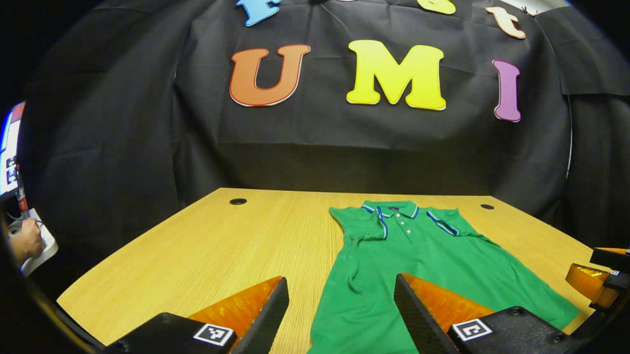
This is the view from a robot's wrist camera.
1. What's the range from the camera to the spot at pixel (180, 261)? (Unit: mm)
279 mm.
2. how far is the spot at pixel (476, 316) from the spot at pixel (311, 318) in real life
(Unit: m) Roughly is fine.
0.20 m.
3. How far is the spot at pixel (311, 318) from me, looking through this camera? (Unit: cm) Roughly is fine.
19 cm.
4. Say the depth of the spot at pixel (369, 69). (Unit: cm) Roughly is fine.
61 cm.
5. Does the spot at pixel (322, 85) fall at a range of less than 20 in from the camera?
No.
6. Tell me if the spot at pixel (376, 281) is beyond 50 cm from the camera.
No.
